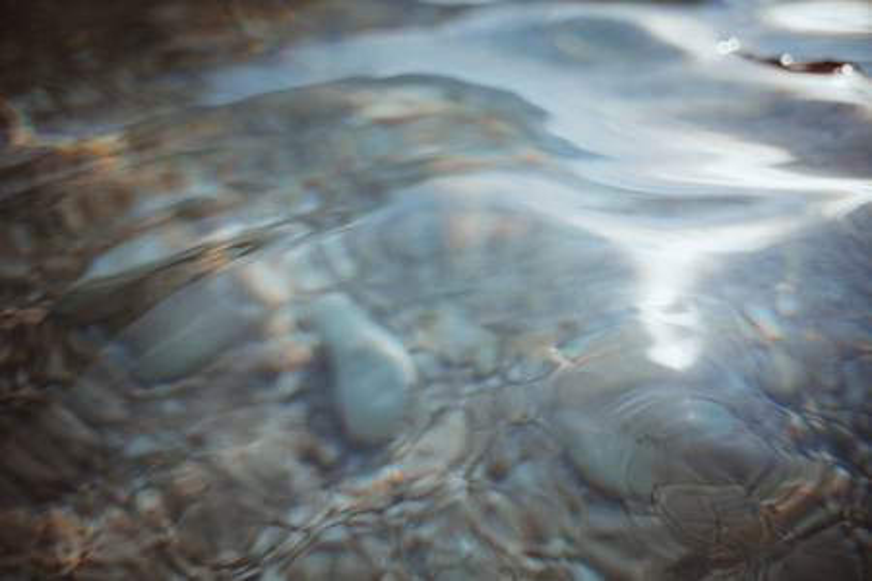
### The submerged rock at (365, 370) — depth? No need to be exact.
41 cm

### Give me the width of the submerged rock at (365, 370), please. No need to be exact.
4 cm

